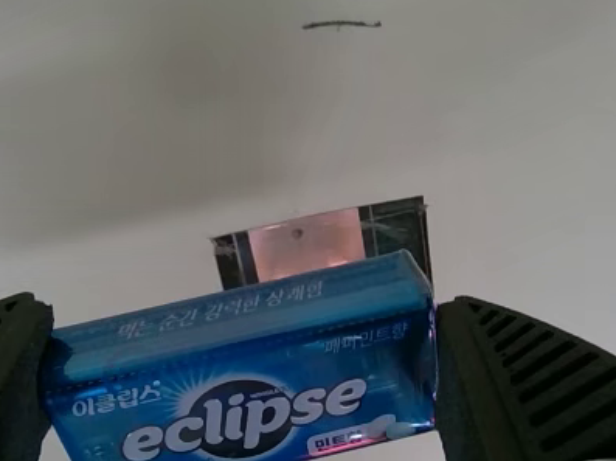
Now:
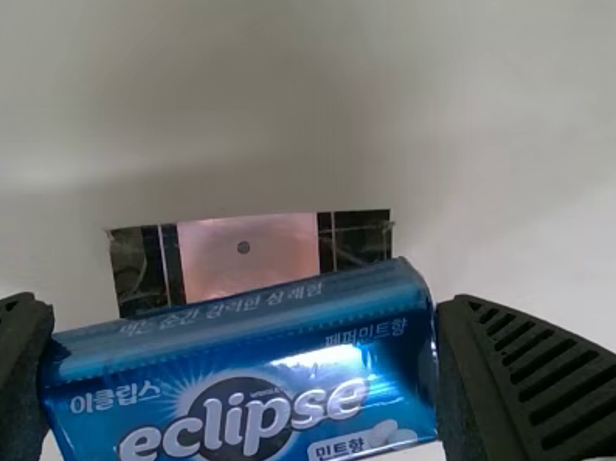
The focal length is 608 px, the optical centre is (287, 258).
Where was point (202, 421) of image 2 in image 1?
moved
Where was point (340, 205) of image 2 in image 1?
[384, 199]
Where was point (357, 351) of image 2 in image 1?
moved
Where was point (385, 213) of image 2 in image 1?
[419, 199]
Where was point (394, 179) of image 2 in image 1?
[424, 173]
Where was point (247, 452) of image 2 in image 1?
moved
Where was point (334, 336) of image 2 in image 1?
moved
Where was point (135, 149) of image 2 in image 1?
[225, 176]
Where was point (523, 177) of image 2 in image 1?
[524, 160]
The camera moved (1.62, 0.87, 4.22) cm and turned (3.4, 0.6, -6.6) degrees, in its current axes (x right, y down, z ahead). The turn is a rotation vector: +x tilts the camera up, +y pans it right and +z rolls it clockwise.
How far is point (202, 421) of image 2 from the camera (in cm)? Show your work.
Same point in image 1: it moved, so can't triangulate
Depth ≈ 11.5 cm
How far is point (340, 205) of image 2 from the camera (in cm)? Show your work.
Same point in image 1: (384, 199)
Lens distortion: small
Corrected for the turn = (384, 199) rotated by (-3.4, -0.6, 6.6) degrees = (381, 246)
Shift in x = 381 − 340 = 41 px
Pixels from centre = 381 − 287 = 94 px
Depth = (focal length × move right − pixels from centre × move ahead) ÷ shift = (608 × 1.62 − 94 × 4.22) ÷ 41 = (984.96 − 396.68) ÷ 41 = 588.28 ÷ 41 = 14.3 cm
